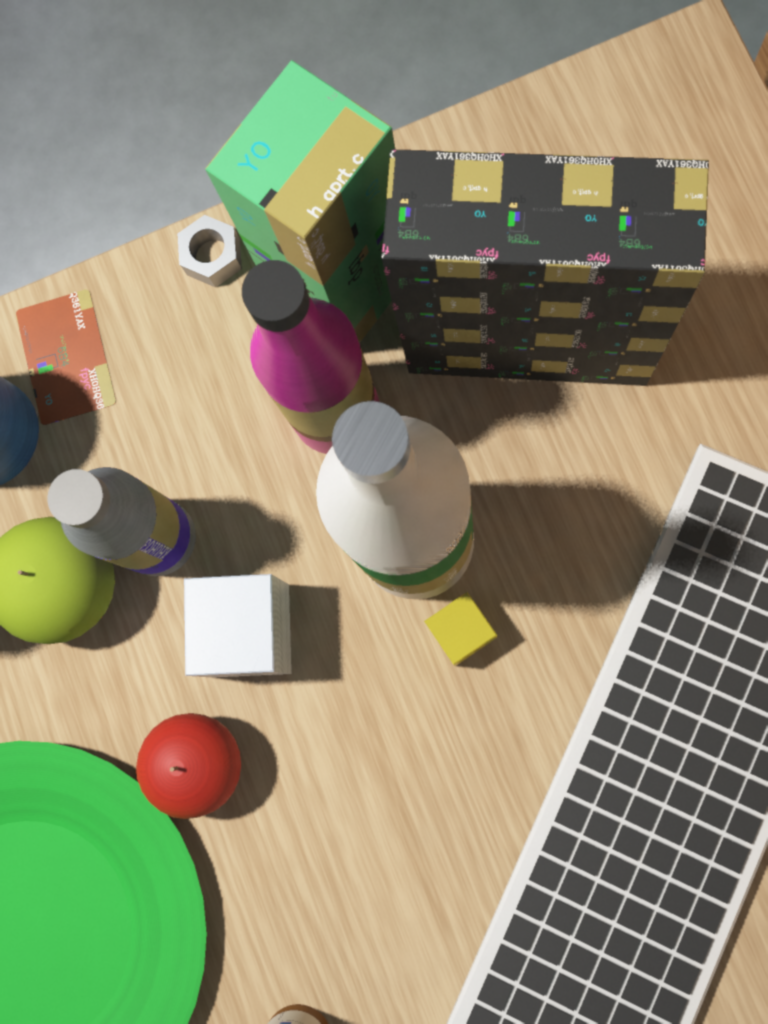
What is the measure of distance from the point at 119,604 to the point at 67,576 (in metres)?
0.070

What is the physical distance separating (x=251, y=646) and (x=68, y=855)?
0.192 m

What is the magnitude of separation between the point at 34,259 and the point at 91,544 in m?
1.176

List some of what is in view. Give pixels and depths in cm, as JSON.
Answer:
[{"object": "block", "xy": [237, 626], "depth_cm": 68.3}]

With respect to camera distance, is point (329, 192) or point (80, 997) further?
point (80, 997)

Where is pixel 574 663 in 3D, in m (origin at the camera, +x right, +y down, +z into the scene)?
(0.121, 0.096, 0.725)

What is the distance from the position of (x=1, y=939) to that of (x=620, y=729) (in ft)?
1.350

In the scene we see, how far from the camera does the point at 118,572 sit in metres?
0.761

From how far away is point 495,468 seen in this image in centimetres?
75.0

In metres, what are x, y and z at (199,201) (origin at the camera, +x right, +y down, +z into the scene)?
(-0.271, -0.457, 1.683)

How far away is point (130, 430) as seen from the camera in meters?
0.776

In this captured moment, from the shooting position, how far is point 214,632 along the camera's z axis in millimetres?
684

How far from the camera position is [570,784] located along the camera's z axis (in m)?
0.697

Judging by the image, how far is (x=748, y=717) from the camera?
69.5cm

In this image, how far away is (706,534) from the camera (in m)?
0.714

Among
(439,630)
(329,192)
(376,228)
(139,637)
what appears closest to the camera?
(329,192)

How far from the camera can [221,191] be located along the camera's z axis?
1.982 ft

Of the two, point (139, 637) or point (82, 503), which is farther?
point (139, 637)
